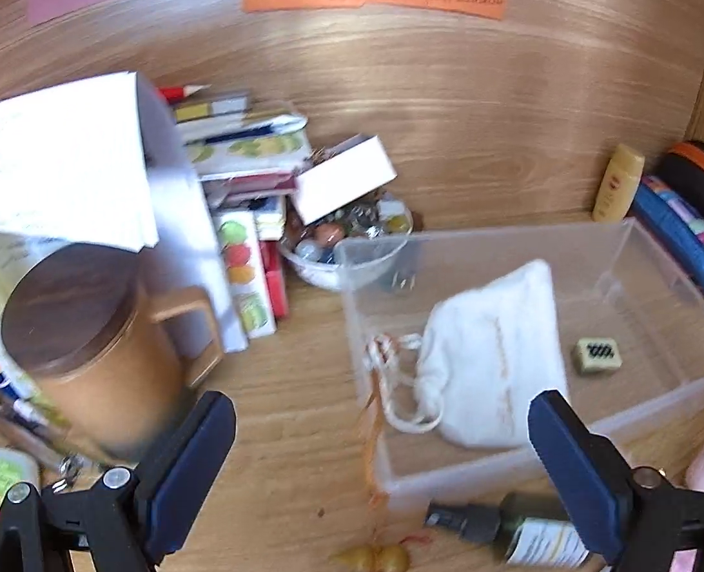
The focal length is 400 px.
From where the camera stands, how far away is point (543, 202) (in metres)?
0.405

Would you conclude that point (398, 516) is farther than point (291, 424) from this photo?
No

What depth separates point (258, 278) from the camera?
0.838 feet

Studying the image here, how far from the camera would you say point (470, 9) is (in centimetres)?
25.4

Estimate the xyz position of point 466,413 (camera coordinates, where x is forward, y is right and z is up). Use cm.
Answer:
(21.0, 6.4, -7.3)

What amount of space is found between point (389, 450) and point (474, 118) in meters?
0.286

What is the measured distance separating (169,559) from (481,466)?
183 millimetres

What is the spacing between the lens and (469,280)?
11.71 inches

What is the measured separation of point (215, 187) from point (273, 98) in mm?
123

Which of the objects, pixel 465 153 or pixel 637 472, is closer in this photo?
pixel 637 472

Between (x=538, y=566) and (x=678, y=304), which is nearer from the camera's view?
(x=538, y=566)

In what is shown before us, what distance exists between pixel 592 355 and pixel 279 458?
22.8 cm

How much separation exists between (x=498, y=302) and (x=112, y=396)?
216mm

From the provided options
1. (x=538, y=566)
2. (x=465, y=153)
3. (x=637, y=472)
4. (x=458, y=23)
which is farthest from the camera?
(x=465, y=153)

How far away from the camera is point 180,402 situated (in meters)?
0.221

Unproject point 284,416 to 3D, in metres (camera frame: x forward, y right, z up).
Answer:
(0.246, -0.045, -0.084)

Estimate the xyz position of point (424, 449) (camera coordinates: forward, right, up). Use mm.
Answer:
(227, 43, -101)

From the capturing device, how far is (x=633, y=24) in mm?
262

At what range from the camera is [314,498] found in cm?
20.5

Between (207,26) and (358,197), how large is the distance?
179 millimetres

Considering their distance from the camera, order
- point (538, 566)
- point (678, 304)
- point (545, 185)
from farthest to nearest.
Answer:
point (545, 185), point (678, 304), point (538, 566)

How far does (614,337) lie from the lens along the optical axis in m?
0.281

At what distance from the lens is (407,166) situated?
34.7 cm
